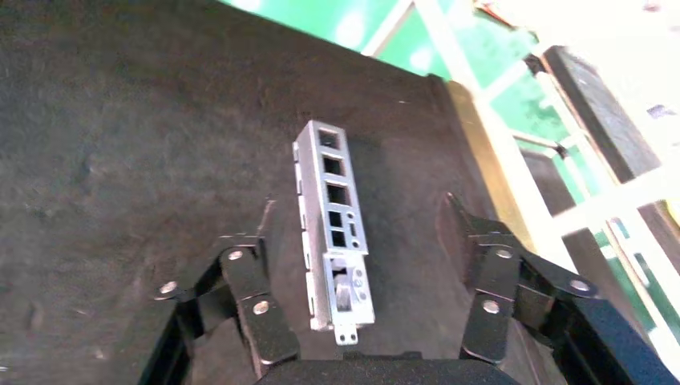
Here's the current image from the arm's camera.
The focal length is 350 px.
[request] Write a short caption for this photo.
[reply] Gripper poised over a slotted part
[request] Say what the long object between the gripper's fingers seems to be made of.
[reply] It seems to be made of silvery metal.
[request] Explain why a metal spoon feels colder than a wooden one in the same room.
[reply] Metal conducts heat away from your hand faster than wood does, so it feels colder even at the same temperature.
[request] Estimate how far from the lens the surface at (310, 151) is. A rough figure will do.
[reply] 0.22 meters.
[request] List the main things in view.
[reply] Gripper fingers, slotted metal part, dark surface, white frame, green floor
